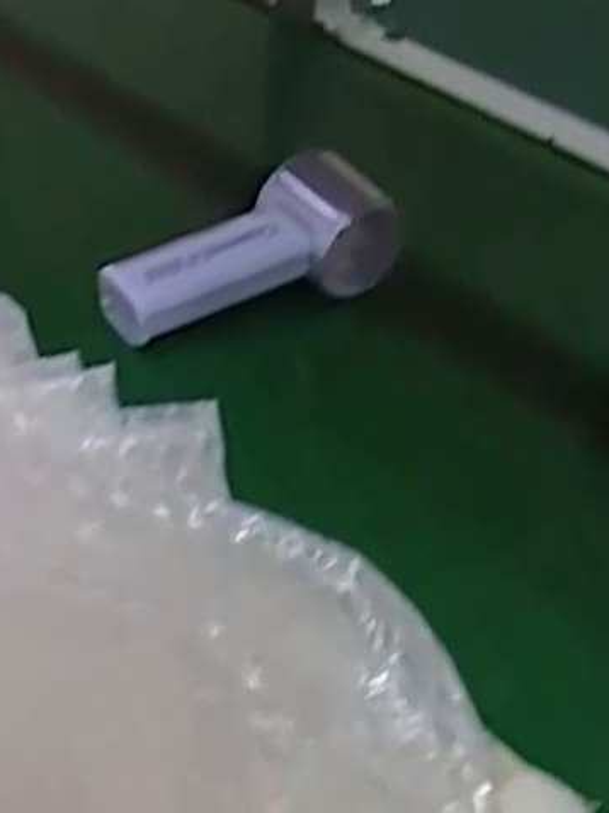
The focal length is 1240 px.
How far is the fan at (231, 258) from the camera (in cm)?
61.5
